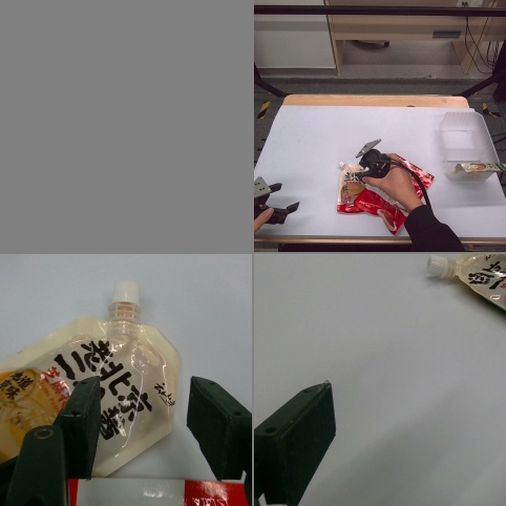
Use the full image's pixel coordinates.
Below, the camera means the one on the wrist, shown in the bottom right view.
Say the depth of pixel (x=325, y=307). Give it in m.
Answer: 0.22 m
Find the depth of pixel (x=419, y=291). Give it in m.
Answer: 0.22 m
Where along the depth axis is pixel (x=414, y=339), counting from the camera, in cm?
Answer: 19 cm
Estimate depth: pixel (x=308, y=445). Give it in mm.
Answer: 76 mm
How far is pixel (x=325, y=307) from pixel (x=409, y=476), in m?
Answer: 0.16 m
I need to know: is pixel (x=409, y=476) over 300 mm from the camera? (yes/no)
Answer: no
